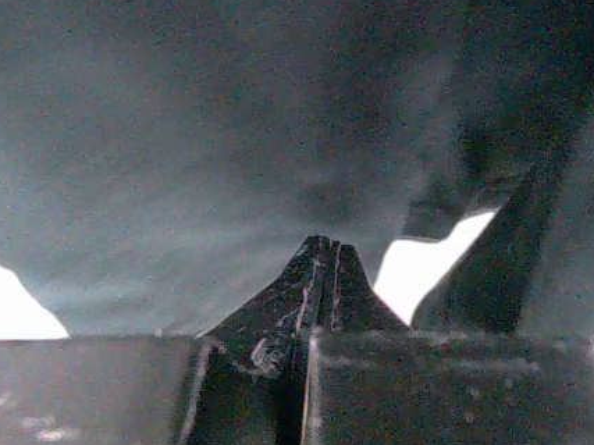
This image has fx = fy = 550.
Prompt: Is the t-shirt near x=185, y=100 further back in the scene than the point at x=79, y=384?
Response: yes

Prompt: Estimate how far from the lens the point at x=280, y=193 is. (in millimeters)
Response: About 149 millimeters from the camera.

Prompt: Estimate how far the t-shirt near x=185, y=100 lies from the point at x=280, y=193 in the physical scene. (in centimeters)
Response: Looks like 4.4 centimeters.

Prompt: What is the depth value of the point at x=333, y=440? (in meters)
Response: Its depth is about 0.031 meters.

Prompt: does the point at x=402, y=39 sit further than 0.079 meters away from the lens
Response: yes

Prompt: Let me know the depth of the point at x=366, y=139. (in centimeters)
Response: I'd estimate 14.6 centimeters.

